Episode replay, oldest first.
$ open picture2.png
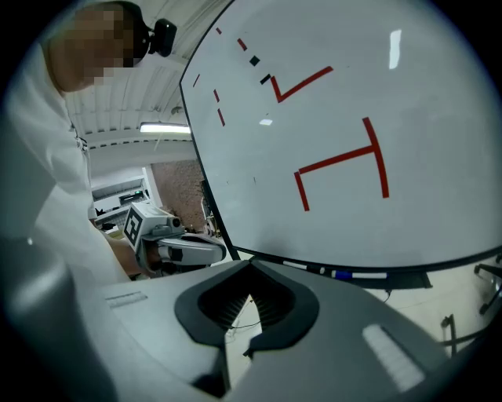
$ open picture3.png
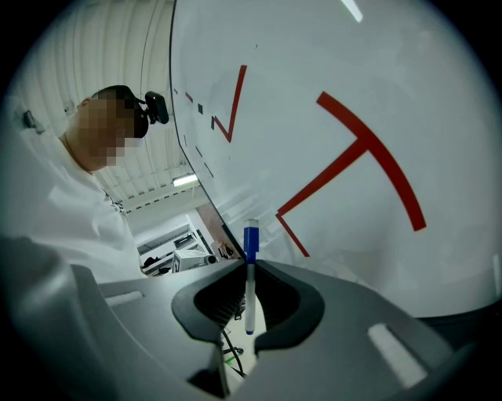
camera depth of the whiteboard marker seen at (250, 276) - 10.3cm
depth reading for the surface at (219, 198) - 39.3cm
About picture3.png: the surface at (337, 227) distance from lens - 10.1cm
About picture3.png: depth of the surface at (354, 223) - 8.5cm
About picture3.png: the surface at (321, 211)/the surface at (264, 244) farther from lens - the surface at (264, 244)
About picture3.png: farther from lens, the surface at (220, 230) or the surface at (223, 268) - the surface at (220, 230)
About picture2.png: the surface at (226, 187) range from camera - 38.6cm
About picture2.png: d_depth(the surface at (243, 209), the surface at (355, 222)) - 19.7cm
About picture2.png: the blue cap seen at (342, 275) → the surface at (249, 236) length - 28.0cm
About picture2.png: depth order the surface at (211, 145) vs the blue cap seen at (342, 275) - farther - the surface at (211, 145)
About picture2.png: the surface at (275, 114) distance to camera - 20.3cm
